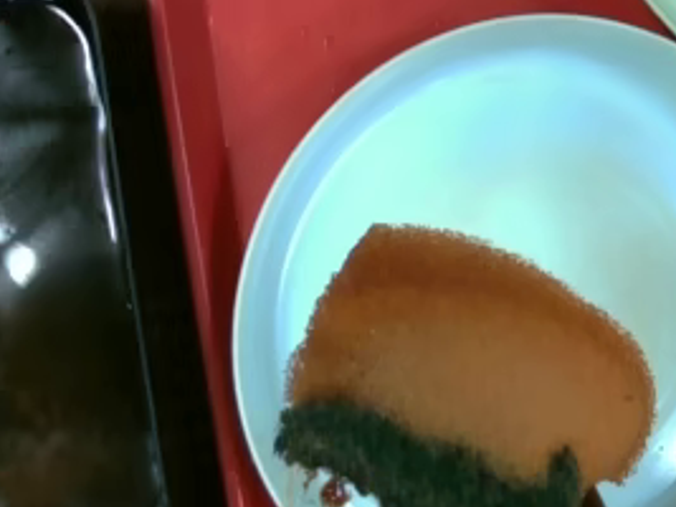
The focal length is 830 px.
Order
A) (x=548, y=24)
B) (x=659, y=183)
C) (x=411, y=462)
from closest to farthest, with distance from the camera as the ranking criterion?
1. (x=411, y=462)
2. (x=548, y=24)
3. (x=659, y=183)

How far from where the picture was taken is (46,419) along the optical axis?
0.824 feet

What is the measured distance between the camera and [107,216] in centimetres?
24.4

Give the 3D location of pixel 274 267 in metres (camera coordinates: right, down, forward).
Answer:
(-0.016, 0.004, 0.237)

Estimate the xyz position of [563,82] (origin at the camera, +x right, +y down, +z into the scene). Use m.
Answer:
(0.069, -0.052, 0.243)

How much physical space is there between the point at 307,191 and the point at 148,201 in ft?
0.151

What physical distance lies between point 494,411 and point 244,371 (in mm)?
167

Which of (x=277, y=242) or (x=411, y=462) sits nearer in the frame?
(x=411, y=462)

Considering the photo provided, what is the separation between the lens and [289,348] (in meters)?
0.247

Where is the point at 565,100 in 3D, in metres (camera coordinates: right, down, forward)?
(0.070, -0.047, 0.245)

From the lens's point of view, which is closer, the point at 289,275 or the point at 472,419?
the point at 472,419

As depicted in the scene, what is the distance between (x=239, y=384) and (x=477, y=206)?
85 mm

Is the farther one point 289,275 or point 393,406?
point 289,275

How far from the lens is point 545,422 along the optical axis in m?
0.076

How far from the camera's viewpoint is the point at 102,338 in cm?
24.9

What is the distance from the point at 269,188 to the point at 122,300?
5.1 centimetres

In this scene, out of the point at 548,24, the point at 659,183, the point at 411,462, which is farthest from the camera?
the point at 659,183

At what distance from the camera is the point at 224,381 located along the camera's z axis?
0.241 m

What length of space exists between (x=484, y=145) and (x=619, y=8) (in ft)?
0.207

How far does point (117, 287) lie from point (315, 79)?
0.081 metres

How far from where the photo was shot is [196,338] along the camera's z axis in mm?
252

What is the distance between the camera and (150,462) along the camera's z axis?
0.834 ft

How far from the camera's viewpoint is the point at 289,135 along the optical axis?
0.246 m
